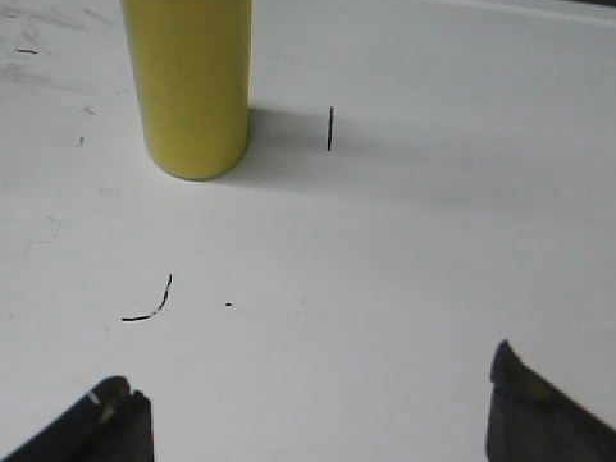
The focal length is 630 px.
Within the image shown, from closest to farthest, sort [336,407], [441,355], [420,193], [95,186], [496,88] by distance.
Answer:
[336,407] → [441,355] → [95,186] → [420,193] → [496,88]

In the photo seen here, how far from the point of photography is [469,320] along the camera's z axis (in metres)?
0.365

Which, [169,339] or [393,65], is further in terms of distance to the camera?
[393,65]

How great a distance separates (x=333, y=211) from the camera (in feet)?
1.291

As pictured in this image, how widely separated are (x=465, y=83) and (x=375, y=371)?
236 mm

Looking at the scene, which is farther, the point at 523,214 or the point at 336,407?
the point at 523,214

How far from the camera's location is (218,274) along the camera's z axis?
1.183 ft

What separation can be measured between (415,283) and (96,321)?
0.182m

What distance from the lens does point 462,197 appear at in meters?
0.412

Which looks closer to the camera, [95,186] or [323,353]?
[323,353]

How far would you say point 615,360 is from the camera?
1.191ft

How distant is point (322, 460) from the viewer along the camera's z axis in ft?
1.030

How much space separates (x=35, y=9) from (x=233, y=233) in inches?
9.05

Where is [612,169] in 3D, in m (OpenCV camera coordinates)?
(0.210, -0.042, 0.440)

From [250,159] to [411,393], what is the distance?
0.579ft

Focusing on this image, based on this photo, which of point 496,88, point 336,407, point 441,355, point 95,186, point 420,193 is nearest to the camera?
point 336,407

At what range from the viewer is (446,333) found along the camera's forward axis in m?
0.359

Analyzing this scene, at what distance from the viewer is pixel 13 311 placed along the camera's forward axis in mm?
334

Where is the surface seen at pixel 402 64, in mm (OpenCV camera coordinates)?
(70, -122, 469)

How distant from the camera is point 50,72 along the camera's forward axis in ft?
1.390

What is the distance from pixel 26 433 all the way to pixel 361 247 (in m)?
0.206

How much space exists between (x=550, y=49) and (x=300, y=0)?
0.645 feet

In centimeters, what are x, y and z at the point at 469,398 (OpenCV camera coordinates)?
(8.7, 9.1, 34.0)
